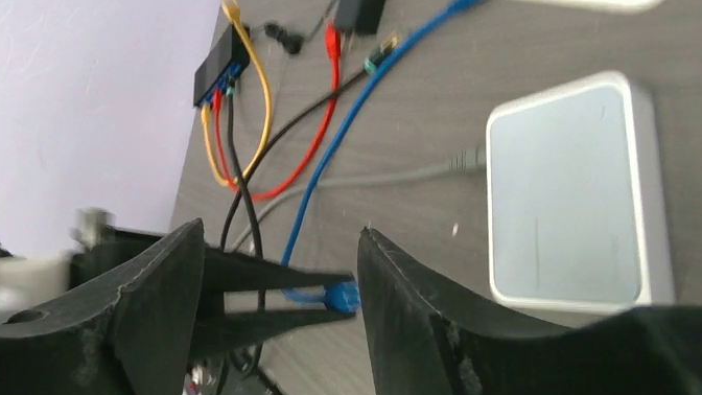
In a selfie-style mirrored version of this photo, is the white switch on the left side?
Yes.
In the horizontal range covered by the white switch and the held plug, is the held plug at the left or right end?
Left.
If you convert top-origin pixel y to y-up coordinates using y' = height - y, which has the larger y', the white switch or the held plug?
The white switch.
